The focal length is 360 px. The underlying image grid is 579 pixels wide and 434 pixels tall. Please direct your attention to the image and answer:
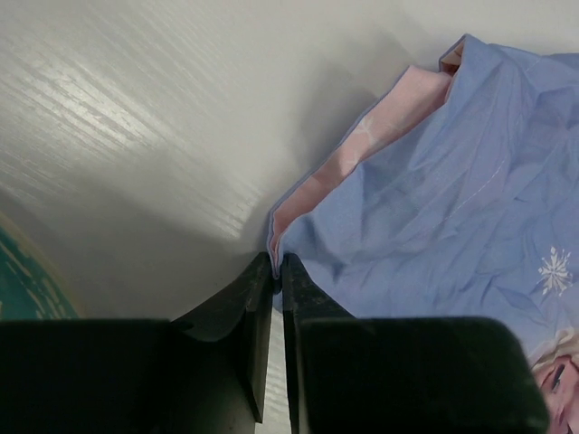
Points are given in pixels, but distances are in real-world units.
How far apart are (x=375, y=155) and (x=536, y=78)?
0.10m

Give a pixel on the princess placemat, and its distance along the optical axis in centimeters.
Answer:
[434,200], 15.4 centimeters

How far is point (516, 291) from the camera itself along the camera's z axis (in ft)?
0.66

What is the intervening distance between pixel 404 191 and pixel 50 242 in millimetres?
132

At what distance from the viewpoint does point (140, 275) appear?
0.13 m

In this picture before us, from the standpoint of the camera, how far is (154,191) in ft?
0.41

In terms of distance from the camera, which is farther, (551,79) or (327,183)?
(551,79)

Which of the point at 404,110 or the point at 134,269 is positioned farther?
the point at 404,110

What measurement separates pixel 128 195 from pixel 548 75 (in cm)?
20.3

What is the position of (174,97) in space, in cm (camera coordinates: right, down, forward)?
(-4.2, -4.5, 12.6)

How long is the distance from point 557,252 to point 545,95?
0.09m

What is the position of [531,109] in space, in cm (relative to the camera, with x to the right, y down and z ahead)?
(12.0, -5.6, 17.6)

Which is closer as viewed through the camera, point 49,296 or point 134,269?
point 49,296

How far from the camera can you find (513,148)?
171 millimetres

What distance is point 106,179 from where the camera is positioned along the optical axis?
11.8 centimetres

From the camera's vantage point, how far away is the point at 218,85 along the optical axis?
13.3 centimetres

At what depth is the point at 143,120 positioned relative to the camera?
12.2 cm

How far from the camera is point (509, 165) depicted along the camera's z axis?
0.564ft
